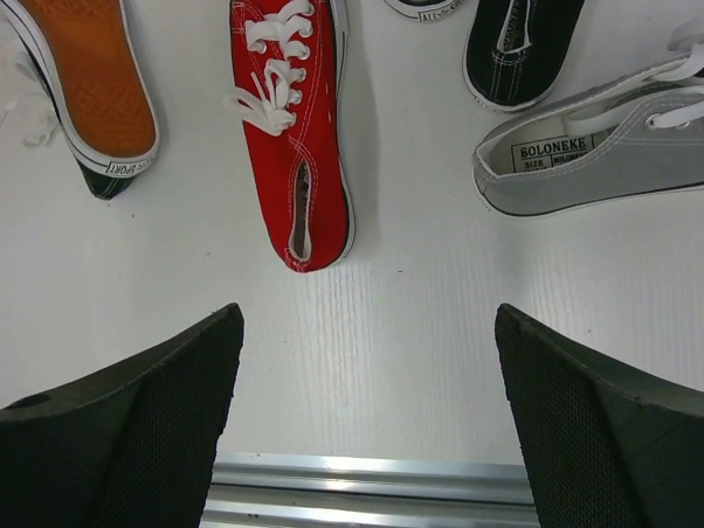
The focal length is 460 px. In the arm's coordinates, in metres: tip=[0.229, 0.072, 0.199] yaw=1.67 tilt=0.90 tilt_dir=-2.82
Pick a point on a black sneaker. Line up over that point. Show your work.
Black sneaker: pixel (531, 5)
Where the gripper would land: (439, 277)
Gap right in the image: about 0.062 m
Gap up in the image: about 0.158 m
Image right, in the arm's axes = (cos(yaw), sin(yaw)) = (cos(1.67), sin(1.67)) = (-0.099, 0.995)
Image up, in the arm's axes = (-sin(yaw), cos(yaw)) = (-0.995, -0.099)
Move = gap right * image right + gap up * image up = 0.062 * (-0.099, 0.995) + 0.158 * (-0.995, -0.099) = (-0.163, 0.046) m
Goal = tip + move = (0.229, 0.072) + (-0.163, 0.046) = (0.066, 0.118) m
Length of the move = sqrt((-0.163)^2 + 0.046^2) = 0.169 m
Lined up before the move (within 0.02 m)? 0.169 >= 0.02, so no
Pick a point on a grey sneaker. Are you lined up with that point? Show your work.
Grey sneaker: pixel (663, 127)
Where the gripper would land: (439, 277)
Gap right in the image: about 0.126 m
Gap up in the image: about 0.082 m
Image right, in the arm's axes = (cos(yaw), sin(yaw)) = (cos(1.67), sin(1.67)) = (-0.099, 0.995)
Image up, in the arm's axes = (-sin(yaw), cos(yaw)) = (-0.995, -0.099)
Move = gap right * image right + gap up * image up = 0.126 * (-0.099, 0.995) + 0.082 * (-0.995, -0.099) = (-0.094, 0.117) m
Goal = tip + move = (0.229, 0.072) + (-0.094, 0.117) = (0.135, 0.189) m
Length of the move = sqrt((-0.094)^2 + 0.117^2) = 0.150 m
Lined up (within 0.02 m)? 0.150 >= 0.02, so no
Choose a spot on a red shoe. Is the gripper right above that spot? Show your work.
Red shoe: pixel (289, 20)
Where the gripper would land: (439, 277)
Gap right in the image: about -0.091 m
Gap up in the image: about 0.174 m
Image right, in the arm's axes = (cos(yaw), sin(yaw)) = (cos(1.67), sin(1.67)) = (-0.099, 0.995)
Image up, in the arm's axes = (-sin(yaw), cos(yaw)) = (-0.995, -0.099)
Move = gap right * image right + gap up * image up = -0.091 * (-0.099, 0.995) + 0.174 * (-0.995, -0.099) = (-0.164, -0.108) m
Goal = tip + move = (0.229, 0.072) + (-0.164, -0.108) = (0.065, -0.036) m
Length of the move = sqrt((-0.164)^2 + (-0.108)^2) = 0.196 m
Lined up (within 0.02 m)? 0.196 >= 0.02, so no
